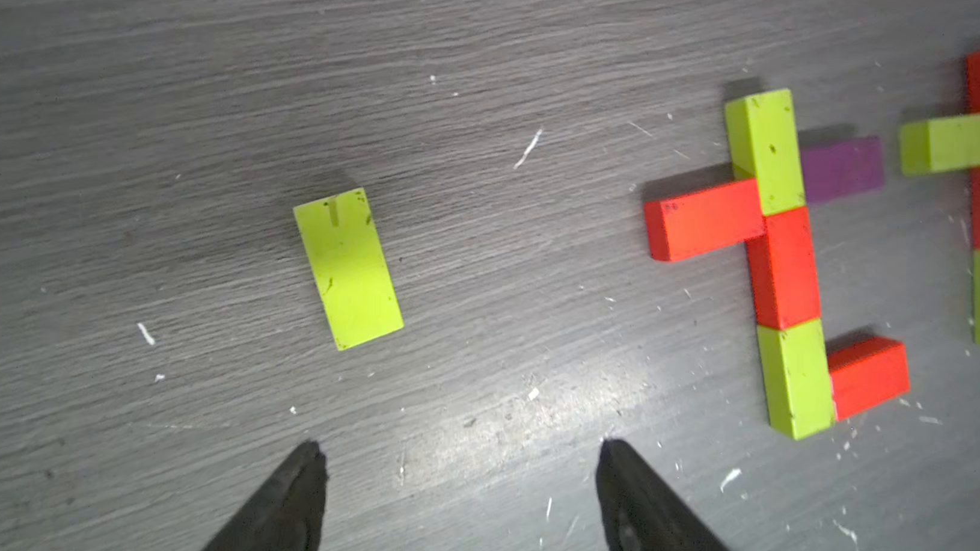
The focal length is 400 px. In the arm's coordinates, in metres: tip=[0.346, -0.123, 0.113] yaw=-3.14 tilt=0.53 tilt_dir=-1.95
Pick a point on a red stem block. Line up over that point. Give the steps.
Red stem block: pixel (871, 366)
Going straight down, the gripper lands at: (412, 356)
Offset right in the image ≈ 0.264 m
Offset up in the image ≈ -0.017 m
Image right, in the arm's axes = (cos(yaw), sin(yaw)) = (cos(-3.14), sin(-3.14)) = (-1.000, -0.002)
Image up, in the arm's axes = (-sin(yaw), cos(yaw)) = (0.002, -1.000)
Move = offset right · image right + offset up · image up = 0.264 · (-1.000, -0.002) + (-0.017) · (0.002, -1.000) = (-0.264, 0.016) m
New position = tip + move = (0.346, -0.123) + (-0.264, 0.016) = (0.082, -0.107) m
Distance to move = √((-0.264)² + 0.016²) = 0.264 m
Already lined up (within 0.02 m)? 0.264 ≥ 0.02, so no
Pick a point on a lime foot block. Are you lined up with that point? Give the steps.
Lime foot block: pixel (338, 228)
Going straight down, the gripper lands at: (412, 356)
Offset right in the image ≈ -0.033 m
Offset up in the image ≈ 0.056 m
Image right, in the arm's axes = (cos(yaw), sin(yaw)) = (cos(-3.14), sin(-3.14)) = (-1.000, -0.002)
Image up, in the arm's axes = (-sin(yaw), cos(yaw)) = (0.002, -1.000)
Move = offset right · image right + offset up · image up = -0.033 · (-1.000, -0.002) + 0.056 · (0.002, -1.000) = (0.033, -0.056) m
New position = tip + move = (0.346, -0.123) + (0.033, -0.056) = (0.379, -0.179) m
Distance to move = √(0.033² + (-0.056)²) = 0.065 m
Lined up (within 0.02 m)? 0.065 ≥ 0.02, so no
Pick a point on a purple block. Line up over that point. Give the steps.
Purple block: pixel (843, 168)
Going straight down, the gripper lands at: (412, 356)
Offset right in the image ≈ 0.236 m
Offset up in the image ≈ 0.089 m
Image right, in the arm's axes = (cos(yaw), sin(yaw)) = (cos(-3.14), sin(-3.14)) = (-1.000, -0.002)
Image up, in the arm's axes = (-sin(yaw), cos(yaw)) = (0.002, -1.000)
Move = offset right · image right + offset up · image up = 0.236 · (-1.000, -0.002) + 0.089 · (0.002, -1.000) = (-0.236, -0.089) m
New position = tip + move = (0.346, -0.123) + (-0.236, -0.089) = (0.110, -0.212) m
Distance to move = √((-0.236)² + (-0.089)²) = 0.252 m
Already lined up (within 0.02 m)? 0.252 ≥ 0.02, so no
